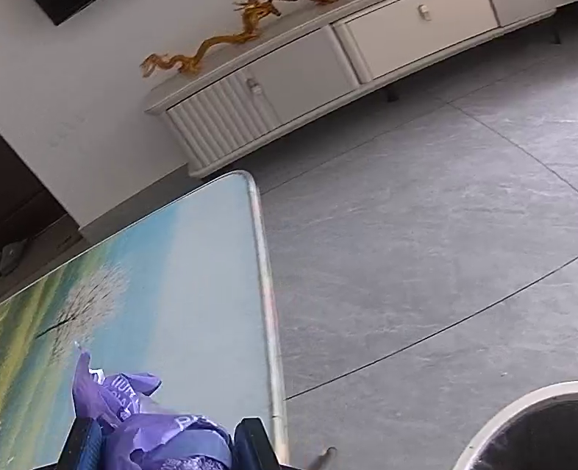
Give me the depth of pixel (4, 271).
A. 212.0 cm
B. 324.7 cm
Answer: A
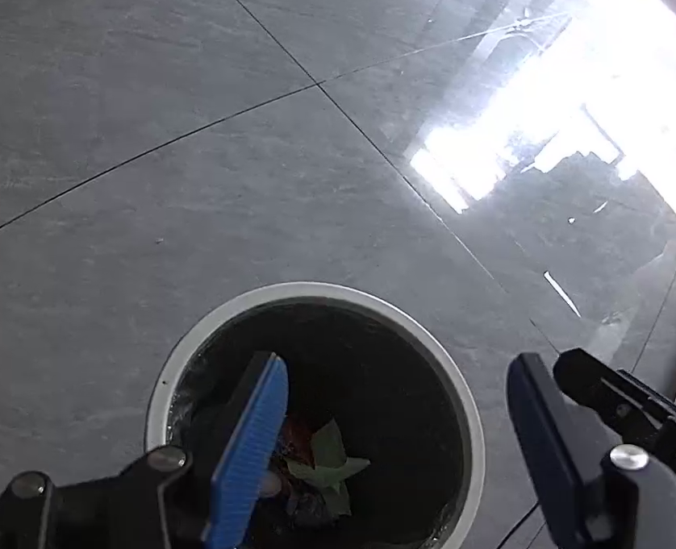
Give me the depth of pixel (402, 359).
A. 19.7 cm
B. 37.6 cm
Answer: B
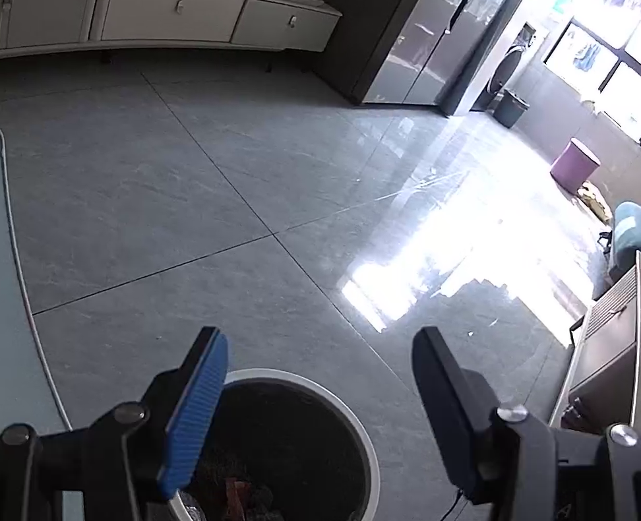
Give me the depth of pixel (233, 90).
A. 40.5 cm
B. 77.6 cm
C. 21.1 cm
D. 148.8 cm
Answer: D
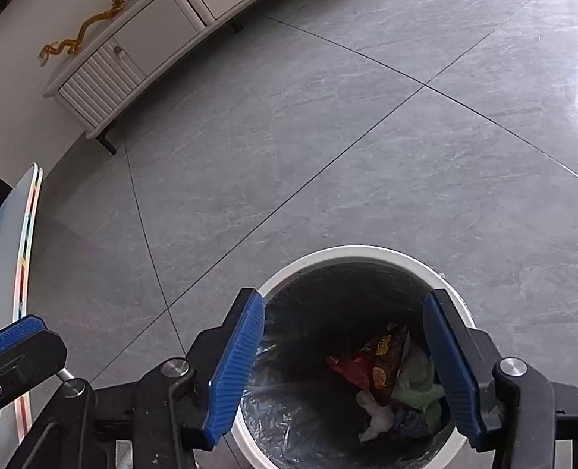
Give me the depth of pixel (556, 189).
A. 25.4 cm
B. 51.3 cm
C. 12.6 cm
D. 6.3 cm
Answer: B
